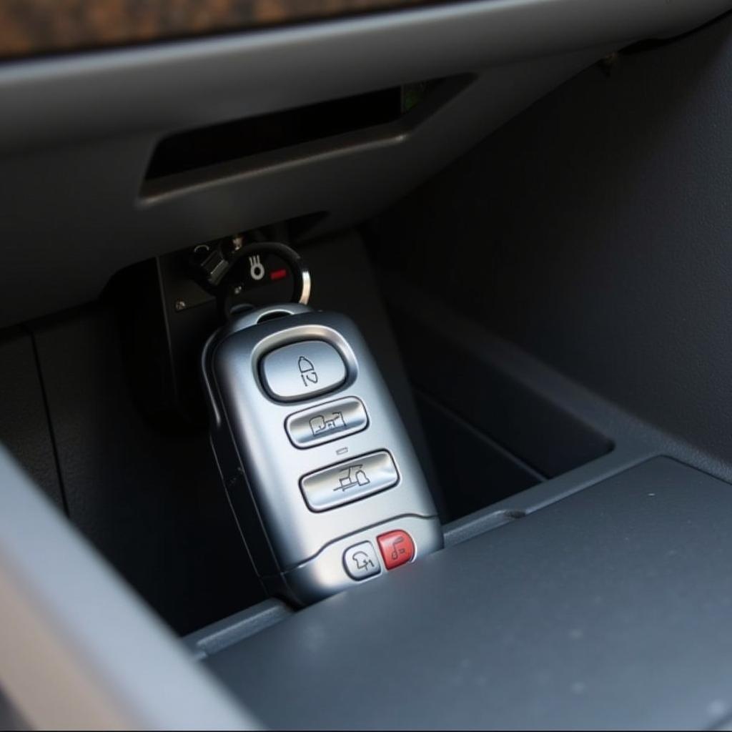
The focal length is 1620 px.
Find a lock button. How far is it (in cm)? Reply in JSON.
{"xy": [302, 370], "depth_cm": 38.9}
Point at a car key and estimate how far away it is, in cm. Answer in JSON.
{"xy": [314, 452], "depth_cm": 38.1}
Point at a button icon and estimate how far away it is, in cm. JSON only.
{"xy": [349, 481], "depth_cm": 38.0}
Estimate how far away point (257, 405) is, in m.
0.379
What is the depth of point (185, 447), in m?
0.457
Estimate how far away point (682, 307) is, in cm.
41.2
